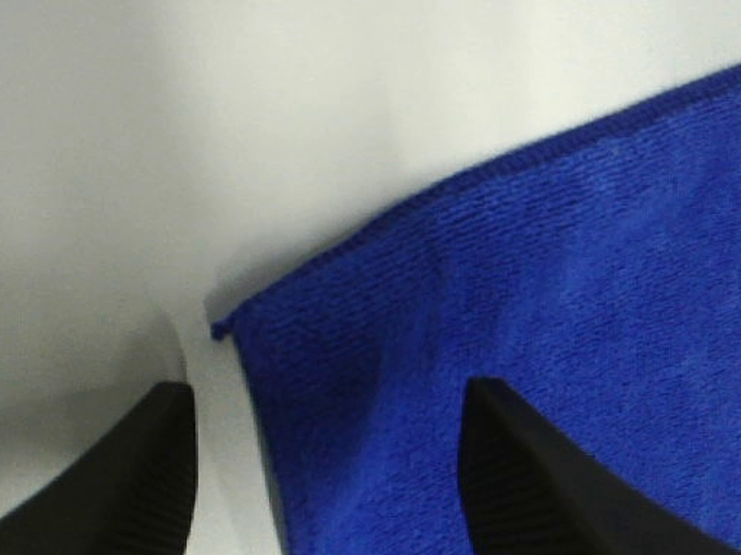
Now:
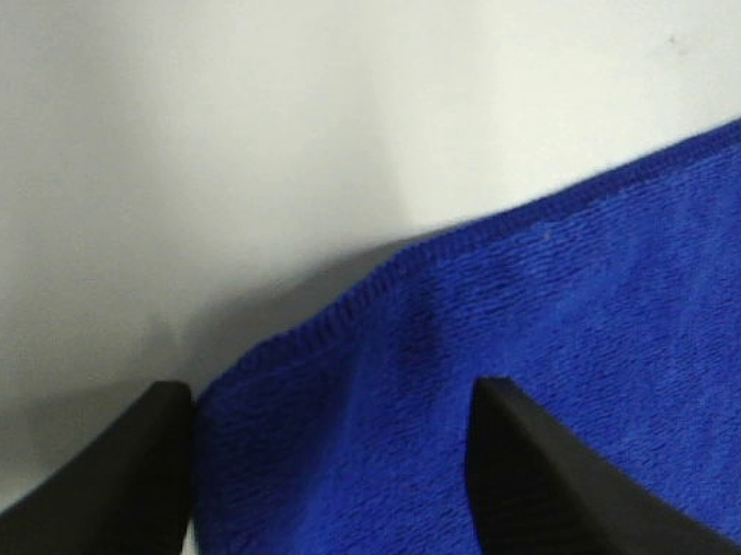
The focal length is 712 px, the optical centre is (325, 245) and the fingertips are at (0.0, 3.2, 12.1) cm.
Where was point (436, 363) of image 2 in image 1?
[504, 279]
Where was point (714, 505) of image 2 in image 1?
out of view
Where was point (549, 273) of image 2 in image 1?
[618, 190]
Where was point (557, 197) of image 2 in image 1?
[623, 114]
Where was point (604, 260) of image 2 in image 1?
[671, 179]
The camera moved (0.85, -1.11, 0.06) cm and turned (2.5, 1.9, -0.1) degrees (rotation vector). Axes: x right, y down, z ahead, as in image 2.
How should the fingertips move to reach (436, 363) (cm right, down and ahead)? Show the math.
Match in image 1: (504, 279)
Lens distortion: small
Without the rotation = (504, 279) rotated by (-2.5, -1.9, 0.1) degrees = (480, 310)
Disparity in y = 310 − 363 = -53 px
Pixels from centre = 310 − 245 = 65 px
Depth = (focal length × move down − pixels from centre × move ahead) / disparity = (712 × (-1.11) − 65 × 0.06) / (-53) = (-790.32 − 3.9) / (-53) = -794.22 / (-53) = 15.0 cm
Right of the camera = (x − centre x) × depth / focal length = (436 − 325) × 15.0 / 712 = 2.3 cm
Down from the camera = (y − centre y) × depth / focal length = (363 − 245) × 15.0 / 712 = 2.5 cm
Offset = (right, down, depth) − fingertips = (2.3, 2.5, 15.0) − (0.0, 3.2, 12.1) = (2.3, -0.7, 2.9) cm
Is that point where the fingertips would close? no
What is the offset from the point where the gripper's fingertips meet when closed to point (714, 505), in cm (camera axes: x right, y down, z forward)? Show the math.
Match in image 1: out of view, so can't triangulate
Depth by eye ≈ 20.6 cm
Right of the camera ≈ 11.1 cm
Down from the camera ≈ 7.4 cm
Offset = (right, down, depth) − fingertips = (11.1, 7.4, 20.6) − (0.0, 3.2, 12.1) = (11.1, 4.2, 8.5) cm
Is that point where the fingertips would close? no
